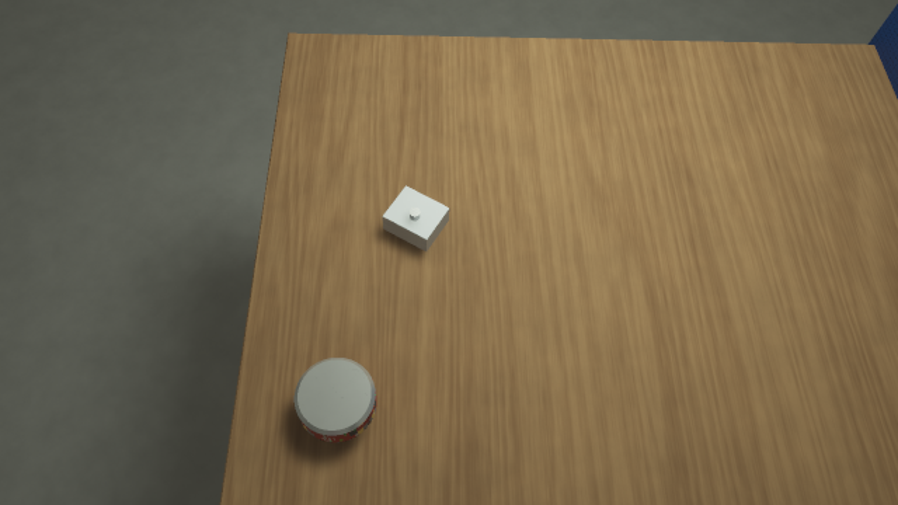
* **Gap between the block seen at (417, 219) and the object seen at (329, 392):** 173 mm
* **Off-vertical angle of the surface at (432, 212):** 90 deg
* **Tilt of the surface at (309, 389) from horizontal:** 0 deg
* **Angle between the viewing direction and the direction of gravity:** 30 deg
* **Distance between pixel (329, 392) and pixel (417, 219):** 236 mm
